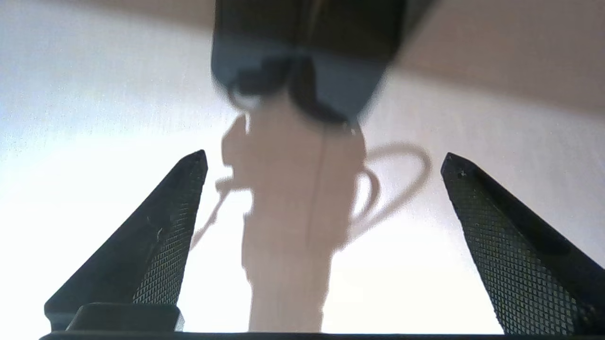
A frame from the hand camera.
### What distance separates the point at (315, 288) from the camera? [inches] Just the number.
12.7

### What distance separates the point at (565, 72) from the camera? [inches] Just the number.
13.1

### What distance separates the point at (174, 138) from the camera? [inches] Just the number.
11.6

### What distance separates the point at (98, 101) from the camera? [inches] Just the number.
11.2

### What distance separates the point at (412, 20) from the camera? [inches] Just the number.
12.2

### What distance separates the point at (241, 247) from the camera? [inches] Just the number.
12.2

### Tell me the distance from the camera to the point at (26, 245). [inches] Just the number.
11.3

